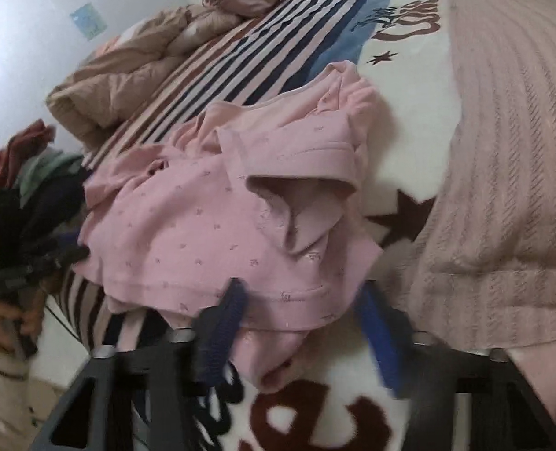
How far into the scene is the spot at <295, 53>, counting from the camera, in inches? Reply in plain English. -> The spot at <295, 53> sits 15.9 in from the camera.
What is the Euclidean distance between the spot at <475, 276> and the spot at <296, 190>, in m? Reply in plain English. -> The spot at <296, 190> lies at a distance from the spot at <475, 276> of about 0.093 m.
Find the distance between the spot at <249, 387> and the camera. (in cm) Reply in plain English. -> The distance from the camera to the spot at <249, 387> is 13.9 cm.
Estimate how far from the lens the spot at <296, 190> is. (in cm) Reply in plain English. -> From the viewpoint of this photo, the spot at <296, 190> is 12.7 cm away.
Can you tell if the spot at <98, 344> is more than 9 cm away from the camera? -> yep
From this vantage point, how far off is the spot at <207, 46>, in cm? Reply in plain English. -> From the lens, the spot at <207, 46> is about 83.7 cm away.
